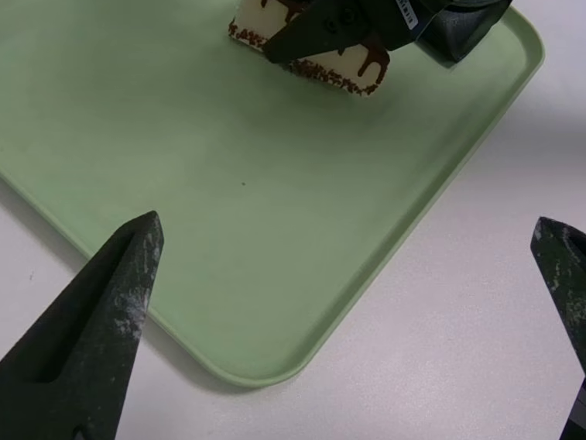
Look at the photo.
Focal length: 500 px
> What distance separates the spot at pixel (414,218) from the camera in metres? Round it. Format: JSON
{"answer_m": 0.30}
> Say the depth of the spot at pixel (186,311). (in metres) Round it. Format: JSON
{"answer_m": 0.24}
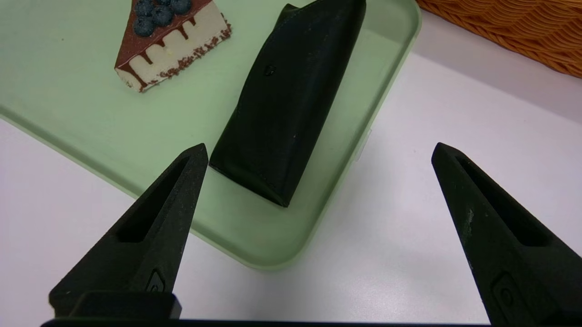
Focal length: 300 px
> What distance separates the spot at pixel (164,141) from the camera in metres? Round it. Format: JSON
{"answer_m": 0.25}
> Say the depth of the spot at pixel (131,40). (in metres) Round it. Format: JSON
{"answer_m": 0.22}
